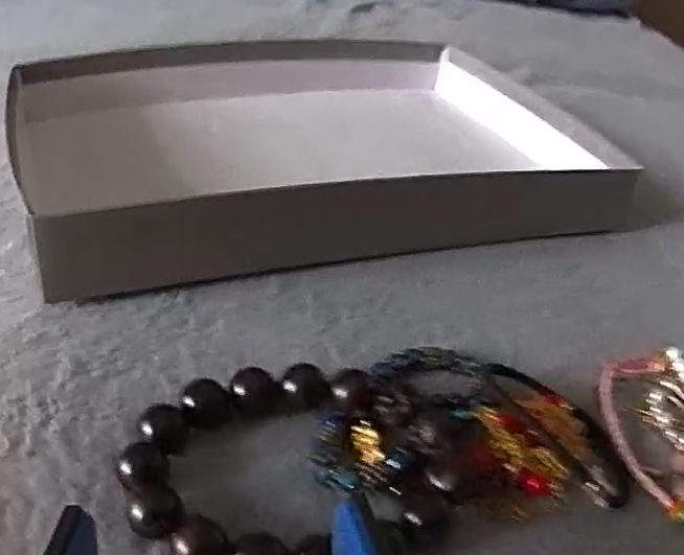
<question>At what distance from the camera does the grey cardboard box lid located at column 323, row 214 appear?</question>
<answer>0.235 m</answer>
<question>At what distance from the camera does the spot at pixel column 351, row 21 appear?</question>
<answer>0.615 m</answer>
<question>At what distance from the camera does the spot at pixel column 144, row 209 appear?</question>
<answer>0.200 m</answer>
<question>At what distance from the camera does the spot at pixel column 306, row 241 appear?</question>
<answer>0.239 m</answer>
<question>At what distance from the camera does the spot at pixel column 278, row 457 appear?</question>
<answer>0.174 m</answer>
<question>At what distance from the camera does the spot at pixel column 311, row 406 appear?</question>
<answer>0.189 m</answer>
